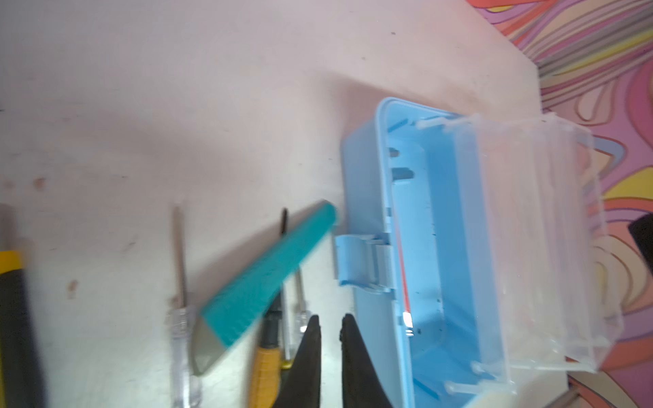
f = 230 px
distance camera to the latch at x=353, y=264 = 225 mm
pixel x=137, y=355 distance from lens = 154 mm
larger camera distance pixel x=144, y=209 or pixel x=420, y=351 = Pixel x=420, y=351
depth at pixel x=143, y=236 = 163 mm
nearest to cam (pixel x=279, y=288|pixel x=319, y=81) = Pixel x=279, y=288
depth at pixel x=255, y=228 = 201 mm
